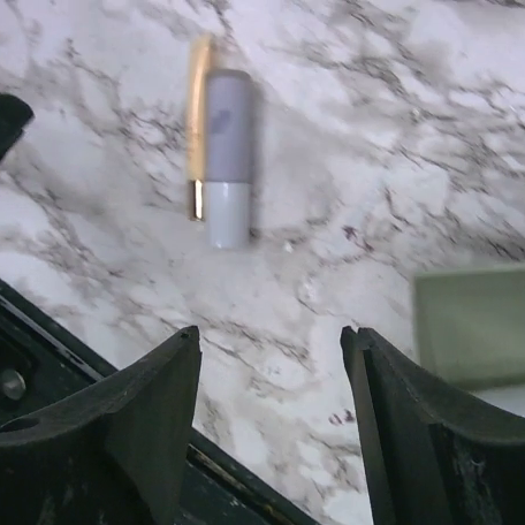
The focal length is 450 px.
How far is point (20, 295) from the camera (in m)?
0.414
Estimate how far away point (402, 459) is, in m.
0.084
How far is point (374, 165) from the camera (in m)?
0.298
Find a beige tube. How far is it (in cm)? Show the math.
Pixel: (200, 62)
Edges: (193, 219), (201, 36)
Size in pixels = √((201 − 193)² + (219 − 36)²) = 183 px
Physical size ≈ 12.9 cm
Distance = focal length × physical size ÷ size in pixels = 450 × 12.9 ÷ 183 = 31.7 cm
